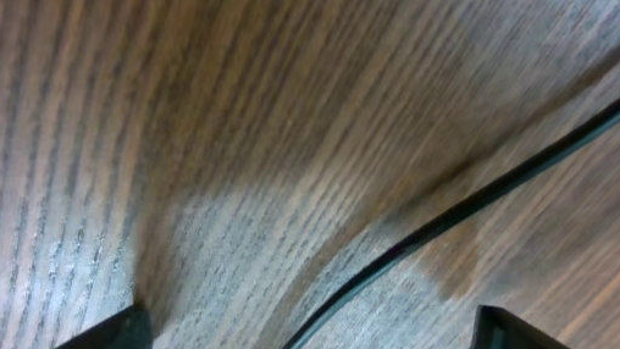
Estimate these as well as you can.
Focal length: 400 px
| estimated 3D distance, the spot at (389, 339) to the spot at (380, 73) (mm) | 72 |
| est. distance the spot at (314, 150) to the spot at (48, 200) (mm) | 56 |
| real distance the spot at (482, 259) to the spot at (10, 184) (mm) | 107 |
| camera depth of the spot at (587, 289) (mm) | 105 |
